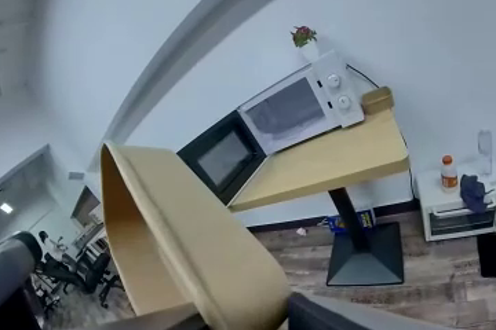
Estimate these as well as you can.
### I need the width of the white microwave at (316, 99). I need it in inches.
about 9.4 inches

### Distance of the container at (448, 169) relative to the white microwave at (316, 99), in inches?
about 25.2 inches

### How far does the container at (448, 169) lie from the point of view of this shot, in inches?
about 28.0 inches

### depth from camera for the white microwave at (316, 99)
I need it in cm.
about 68.9 centimetres

